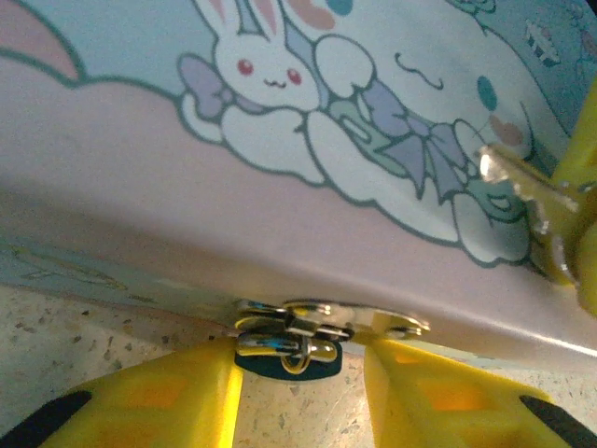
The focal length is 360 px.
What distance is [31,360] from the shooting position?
8.2 centimetres

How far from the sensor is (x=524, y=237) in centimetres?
6.4

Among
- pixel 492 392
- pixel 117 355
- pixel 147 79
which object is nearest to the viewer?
pixel 147 79

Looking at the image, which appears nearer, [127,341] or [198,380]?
[198,380]

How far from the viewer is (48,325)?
0.086 metres

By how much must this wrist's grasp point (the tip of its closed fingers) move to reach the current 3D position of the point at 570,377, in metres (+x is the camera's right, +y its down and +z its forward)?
(0.131, 0.041, 0.082)

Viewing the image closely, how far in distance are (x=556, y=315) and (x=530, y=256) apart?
0.44 inches

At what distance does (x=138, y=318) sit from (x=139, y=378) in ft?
0.093

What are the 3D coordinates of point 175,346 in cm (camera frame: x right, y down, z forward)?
(-3.3, 3.3, 9.7)

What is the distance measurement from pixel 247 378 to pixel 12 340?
0.190ft

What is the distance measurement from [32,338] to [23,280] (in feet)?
0.055

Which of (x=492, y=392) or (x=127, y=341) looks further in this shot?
(x=127, y=341)

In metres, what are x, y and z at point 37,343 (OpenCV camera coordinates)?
(-0.061, 0.028, 0.084)

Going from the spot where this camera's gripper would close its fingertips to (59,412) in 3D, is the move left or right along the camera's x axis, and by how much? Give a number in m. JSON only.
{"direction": "left", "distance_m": 0.040}

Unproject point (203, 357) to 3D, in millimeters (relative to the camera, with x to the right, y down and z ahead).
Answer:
(-21, 29, 79)

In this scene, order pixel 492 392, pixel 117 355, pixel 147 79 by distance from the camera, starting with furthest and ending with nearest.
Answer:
pixel 117 355, pixel 492 392, pixel 147 79

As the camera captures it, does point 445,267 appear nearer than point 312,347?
Yes

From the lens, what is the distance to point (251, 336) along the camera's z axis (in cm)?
8.0

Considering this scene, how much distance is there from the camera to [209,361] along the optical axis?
0.076m

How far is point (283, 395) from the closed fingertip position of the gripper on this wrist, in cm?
2.2

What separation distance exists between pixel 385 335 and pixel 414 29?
5.9 centimetres

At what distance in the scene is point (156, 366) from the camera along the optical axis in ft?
0.242

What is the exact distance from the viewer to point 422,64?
65 mm

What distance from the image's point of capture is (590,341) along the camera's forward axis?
0.065 meters

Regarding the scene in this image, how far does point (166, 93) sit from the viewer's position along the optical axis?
1.61 inches

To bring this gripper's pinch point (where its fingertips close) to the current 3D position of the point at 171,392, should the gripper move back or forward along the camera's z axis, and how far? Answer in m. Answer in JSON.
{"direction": "back", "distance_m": 0.023}

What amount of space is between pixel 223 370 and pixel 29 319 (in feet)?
0.161
